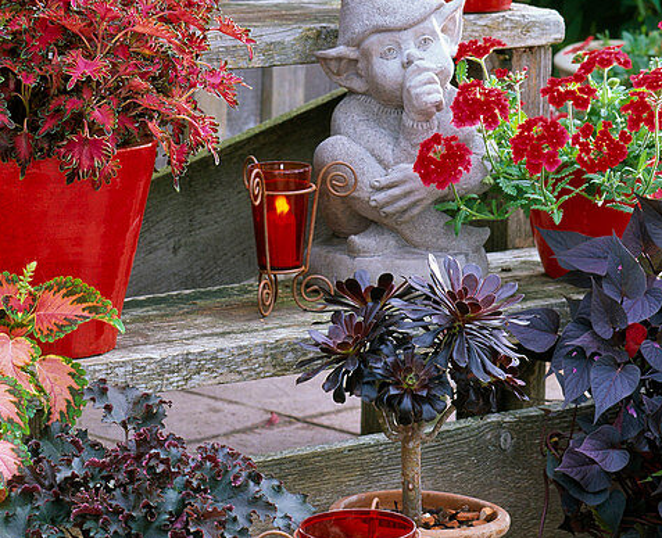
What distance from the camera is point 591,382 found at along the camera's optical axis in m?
5.58

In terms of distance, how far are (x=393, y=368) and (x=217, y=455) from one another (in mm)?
312

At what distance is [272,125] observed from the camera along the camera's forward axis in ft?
24.2

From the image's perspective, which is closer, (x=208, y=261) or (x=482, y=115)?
(x=482, y=115)

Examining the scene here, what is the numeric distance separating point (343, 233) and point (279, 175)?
1.16ft

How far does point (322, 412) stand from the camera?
8017 mm

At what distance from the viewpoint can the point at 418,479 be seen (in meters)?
5.50

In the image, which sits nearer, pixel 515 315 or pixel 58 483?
pixel 58 483

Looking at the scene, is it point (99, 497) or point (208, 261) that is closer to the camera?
point (99, 497)

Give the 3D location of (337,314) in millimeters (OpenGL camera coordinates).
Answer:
(10, -68, -5409)

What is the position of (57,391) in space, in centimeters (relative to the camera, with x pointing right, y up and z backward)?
(-39, -17, -509)

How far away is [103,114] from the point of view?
5.07m

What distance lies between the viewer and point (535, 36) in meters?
6.72

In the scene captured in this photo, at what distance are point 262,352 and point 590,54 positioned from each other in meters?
0.91

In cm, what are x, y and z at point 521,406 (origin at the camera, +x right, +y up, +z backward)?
(35, -25, -656)

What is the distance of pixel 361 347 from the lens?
17.4ft

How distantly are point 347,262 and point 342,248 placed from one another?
0.10 m

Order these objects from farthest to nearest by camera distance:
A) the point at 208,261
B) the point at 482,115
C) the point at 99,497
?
the point at 208,261 → the point at 482,115 → the point at 99,497

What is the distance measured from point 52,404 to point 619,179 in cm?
134

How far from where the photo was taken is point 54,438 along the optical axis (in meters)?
5.15

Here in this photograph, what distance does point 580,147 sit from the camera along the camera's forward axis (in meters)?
6.00

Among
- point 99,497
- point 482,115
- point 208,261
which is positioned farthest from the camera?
point 208,261

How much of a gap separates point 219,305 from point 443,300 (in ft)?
2.84
